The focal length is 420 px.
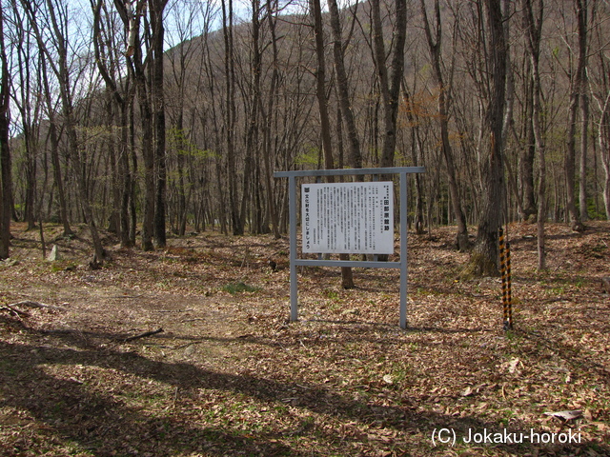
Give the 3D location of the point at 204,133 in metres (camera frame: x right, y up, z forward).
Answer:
(-6.99, 6.60, 28.95)

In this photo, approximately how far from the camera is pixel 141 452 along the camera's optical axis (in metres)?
3.19

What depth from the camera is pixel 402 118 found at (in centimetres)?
1672

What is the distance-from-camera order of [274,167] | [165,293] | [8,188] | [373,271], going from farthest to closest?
[274,167]
[8,188]
[373,271]
[165,293]

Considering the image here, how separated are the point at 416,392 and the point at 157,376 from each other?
269cm

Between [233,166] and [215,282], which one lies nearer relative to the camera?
[215,282]

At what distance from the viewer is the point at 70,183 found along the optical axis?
28.0 m

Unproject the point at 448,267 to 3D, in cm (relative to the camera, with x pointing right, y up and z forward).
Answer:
(417, -112, 1209)

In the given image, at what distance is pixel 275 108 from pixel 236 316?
672 inches

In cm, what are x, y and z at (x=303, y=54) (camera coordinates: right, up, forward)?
(-4, 519, 1241)

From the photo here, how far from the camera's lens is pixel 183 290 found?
9.31 m

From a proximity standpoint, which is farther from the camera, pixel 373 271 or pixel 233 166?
pixel 233 166

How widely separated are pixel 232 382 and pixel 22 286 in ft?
22.4

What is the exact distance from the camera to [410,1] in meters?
17.2

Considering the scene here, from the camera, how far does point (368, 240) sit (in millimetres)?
5742

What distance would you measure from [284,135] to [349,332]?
19.4m

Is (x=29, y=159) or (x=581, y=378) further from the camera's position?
(x=29, y=159)

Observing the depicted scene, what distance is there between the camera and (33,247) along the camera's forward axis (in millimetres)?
18469

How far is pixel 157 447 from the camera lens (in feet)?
10.7

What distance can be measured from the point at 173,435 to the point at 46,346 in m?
2.65

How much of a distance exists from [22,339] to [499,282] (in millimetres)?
8316

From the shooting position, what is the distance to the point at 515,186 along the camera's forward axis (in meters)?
14.9

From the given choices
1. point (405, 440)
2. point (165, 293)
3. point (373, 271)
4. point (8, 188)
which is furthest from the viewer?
point (8, 188)
